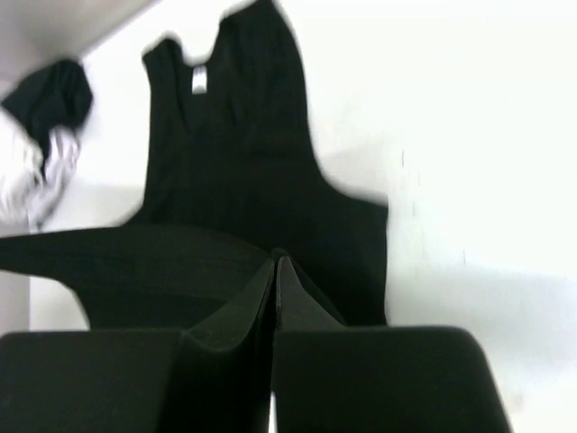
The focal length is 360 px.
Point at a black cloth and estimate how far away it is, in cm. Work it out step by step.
Pixel: (52, 98)
Edges: (23, 128), (86, 79)
Size in pixels = √((86 - 23)² + (128 - 79)²) = 80 px
True size ≈ 12.2 cm
Distance from the camera = focal length × true size / size in pixels = 360 × 12.2 / 80 = 54.9 cm
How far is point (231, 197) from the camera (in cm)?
36.8
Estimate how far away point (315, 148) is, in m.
0.319
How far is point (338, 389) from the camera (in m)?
0.030
